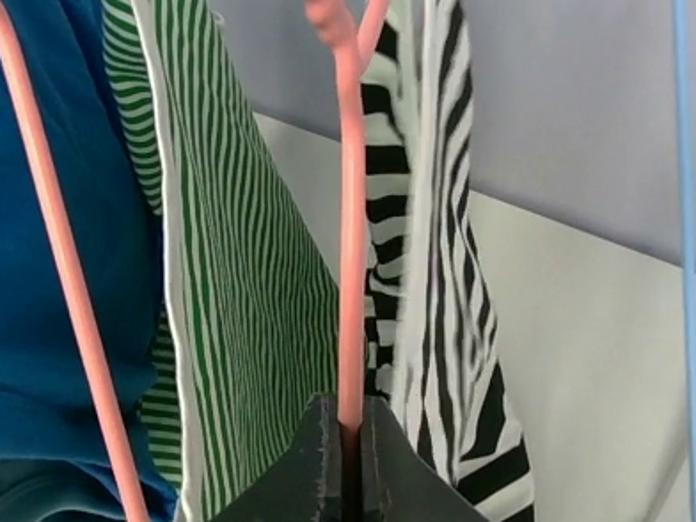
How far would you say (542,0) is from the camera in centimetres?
38.9

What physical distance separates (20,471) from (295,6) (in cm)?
34.8

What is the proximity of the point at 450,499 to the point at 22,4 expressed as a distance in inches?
11.43

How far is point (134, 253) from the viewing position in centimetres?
39.0

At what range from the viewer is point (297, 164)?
0.616 m

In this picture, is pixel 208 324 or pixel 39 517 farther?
pixel 39 517

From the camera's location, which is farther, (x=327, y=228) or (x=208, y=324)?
(x=327, y=228)

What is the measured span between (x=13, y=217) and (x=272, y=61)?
0.349 m

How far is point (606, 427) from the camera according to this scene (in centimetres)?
49.9

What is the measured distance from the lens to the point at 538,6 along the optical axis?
1.288 ft

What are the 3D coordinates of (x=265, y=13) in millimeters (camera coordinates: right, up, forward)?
(-59, 176, 511)

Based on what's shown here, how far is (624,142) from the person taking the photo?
45.9 cm

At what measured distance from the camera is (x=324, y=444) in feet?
0.356

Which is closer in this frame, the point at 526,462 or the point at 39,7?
the point at 39,7

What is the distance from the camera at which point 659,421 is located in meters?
0.498

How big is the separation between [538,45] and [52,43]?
265mm

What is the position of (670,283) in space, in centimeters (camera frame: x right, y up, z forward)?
(25.5, -1.8, 54.3)

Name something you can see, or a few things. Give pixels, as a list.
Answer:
- empty blue hanger [688, 238]
